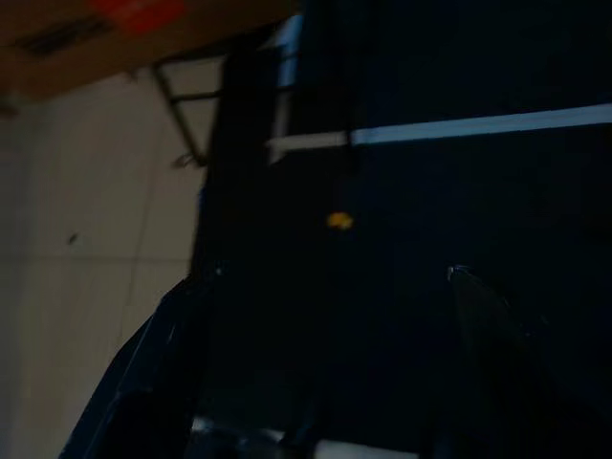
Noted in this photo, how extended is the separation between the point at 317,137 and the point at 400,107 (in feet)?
0.603

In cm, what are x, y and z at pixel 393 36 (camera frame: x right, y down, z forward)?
(19.7, -42.2, 86.7)

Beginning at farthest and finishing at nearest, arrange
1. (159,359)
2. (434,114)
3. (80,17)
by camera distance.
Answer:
(434,114) → (80,17) → (159,359)

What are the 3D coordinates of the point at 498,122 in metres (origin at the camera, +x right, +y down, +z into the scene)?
(0.380, -0.200, 0.760)

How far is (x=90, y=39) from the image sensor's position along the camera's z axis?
20.17 inches

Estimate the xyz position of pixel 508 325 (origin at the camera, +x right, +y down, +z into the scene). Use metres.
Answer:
(0.041, 0.020, 0.078)

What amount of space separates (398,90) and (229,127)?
393 mm

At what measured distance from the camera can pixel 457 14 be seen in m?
0.842

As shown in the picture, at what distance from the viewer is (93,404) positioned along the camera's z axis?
0.228ft

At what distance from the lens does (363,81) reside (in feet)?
2.797

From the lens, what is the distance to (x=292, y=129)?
86.7 centimetres

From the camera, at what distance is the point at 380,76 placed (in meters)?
0.846

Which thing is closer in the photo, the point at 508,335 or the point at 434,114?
the point at 508,335

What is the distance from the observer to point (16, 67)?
0.542 metres

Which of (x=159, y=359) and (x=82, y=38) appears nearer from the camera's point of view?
(x=159, y=359)

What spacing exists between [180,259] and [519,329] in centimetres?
88.5

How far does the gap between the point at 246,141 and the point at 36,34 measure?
0.452 meters

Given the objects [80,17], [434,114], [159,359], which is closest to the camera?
[159,359]

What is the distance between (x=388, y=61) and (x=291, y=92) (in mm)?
228

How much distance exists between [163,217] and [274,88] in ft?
1.358

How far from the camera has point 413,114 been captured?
0.802 metres

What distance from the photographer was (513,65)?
79.5 cm

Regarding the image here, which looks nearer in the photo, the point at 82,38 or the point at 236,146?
the point at 82,38
